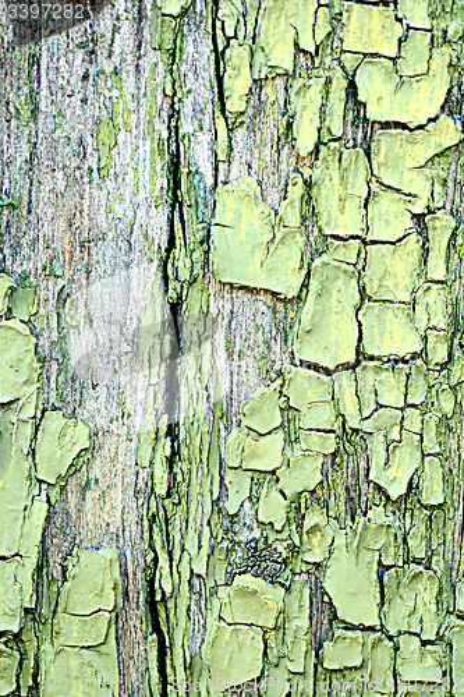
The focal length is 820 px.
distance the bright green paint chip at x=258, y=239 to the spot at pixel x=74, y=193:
0.039 m
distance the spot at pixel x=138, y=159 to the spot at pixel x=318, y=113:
0.038 m
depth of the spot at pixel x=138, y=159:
0.169 m
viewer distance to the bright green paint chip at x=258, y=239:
0.167 m
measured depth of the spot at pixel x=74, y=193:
0.169 m
